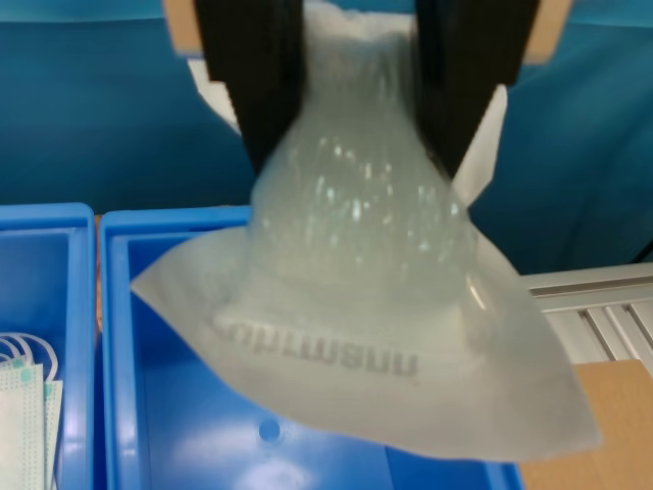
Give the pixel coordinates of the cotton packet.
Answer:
[366, 306]

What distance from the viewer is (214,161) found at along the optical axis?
1.556ft

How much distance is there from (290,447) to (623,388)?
0.246 meters

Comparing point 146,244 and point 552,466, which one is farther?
point 552,466

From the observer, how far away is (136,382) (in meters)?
0.239

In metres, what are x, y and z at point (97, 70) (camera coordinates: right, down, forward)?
(-0.141, -0.105, 0.386)

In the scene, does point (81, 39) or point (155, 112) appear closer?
point (81, 39)

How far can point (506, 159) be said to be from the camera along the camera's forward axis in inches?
21.23

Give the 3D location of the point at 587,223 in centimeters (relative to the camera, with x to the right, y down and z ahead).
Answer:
(26.3, -2.1, 64.7)

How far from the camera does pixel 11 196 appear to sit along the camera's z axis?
44.7 cm

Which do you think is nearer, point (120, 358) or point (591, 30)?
point (120, 358)

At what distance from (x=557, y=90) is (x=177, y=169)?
29.5 cm

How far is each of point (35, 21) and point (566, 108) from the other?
1.258 ft

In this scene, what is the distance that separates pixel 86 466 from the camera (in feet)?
0.705

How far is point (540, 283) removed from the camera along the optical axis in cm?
50.0

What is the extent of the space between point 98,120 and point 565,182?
1.328 feet

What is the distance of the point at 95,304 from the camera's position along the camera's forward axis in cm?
24.7

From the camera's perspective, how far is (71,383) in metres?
0.228
